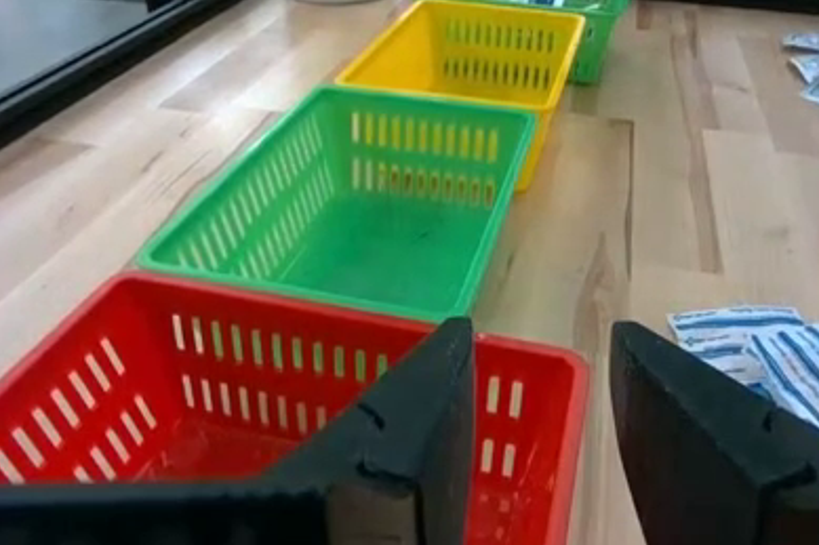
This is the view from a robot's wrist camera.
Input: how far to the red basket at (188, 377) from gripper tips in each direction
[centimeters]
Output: Head 12.0 cm to the left, 8.1 cm down and 11.9 cm forward.
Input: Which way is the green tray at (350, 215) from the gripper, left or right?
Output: Left, I think.
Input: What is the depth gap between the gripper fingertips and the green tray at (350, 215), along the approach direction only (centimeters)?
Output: About 25.5 cm, forward only.
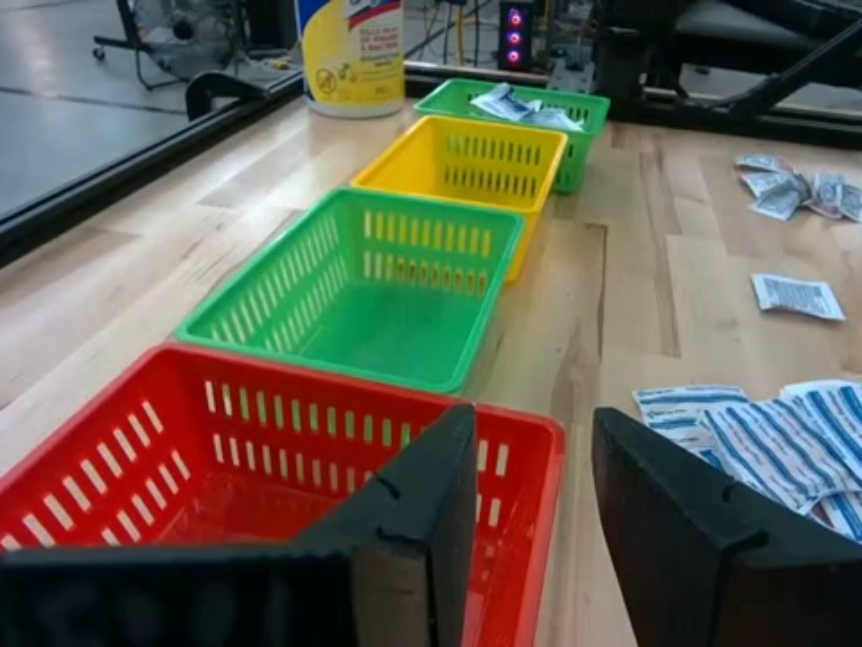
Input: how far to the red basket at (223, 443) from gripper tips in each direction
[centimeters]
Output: Head 12.6 cm to the left, 7.8 cm down and 12.5 cm forward.
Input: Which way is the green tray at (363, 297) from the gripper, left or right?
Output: Left, I think.
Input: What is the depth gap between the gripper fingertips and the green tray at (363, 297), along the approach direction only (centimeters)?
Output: About 26.8 cm, forward only.
